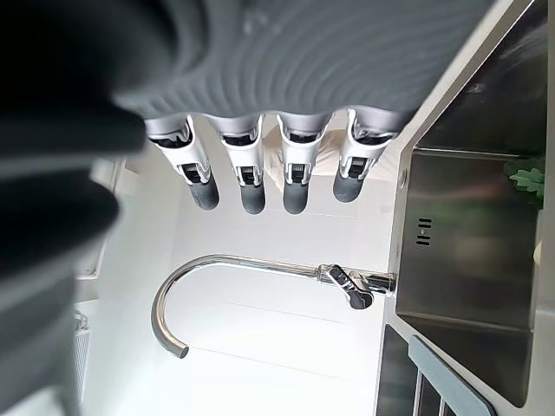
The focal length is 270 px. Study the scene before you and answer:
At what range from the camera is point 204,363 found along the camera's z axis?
161.1 centimetres

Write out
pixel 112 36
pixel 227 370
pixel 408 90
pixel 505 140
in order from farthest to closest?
1. pixel 227 370
2. pixel 505 140
3. pixel 408 90
4. pixel 112 36

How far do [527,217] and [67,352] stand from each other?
0.573 m

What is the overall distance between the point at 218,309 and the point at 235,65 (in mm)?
1737

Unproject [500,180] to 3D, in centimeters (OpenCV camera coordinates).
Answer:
(37.1, -6.4, 42.9)

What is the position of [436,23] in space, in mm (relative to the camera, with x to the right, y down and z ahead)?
(36, -41, 57)

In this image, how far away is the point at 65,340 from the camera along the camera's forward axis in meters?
0.064

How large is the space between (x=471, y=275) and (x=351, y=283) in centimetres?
18.6

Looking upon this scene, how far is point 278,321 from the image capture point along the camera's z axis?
1582 millimetres

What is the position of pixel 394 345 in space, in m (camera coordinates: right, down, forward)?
(0.246, 0.235, 0.522)

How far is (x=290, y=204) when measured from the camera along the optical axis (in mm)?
180

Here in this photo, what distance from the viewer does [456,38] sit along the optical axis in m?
0.060

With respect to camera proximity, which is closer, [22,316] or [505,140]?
[22,316]

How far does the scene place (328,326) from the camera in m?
1.512

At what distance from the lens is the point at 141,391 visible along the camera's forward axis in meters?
1.642

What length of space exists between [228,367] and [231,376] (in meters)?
0.047

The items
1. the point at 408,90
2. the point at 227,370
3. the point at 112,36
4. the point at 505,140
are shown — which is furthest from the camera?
the point at 227,370

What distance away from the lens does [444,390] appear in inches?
9.91

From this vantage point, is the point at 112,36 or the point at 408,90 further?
the point at 408,90

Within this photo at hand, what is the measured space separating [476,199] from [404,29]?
48.9 cm

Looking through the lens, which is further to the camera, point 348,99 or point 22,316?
point 348,99

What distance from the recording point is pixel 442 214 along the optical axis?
1.473ft

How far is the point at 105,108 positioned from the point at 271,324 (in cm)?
165.6
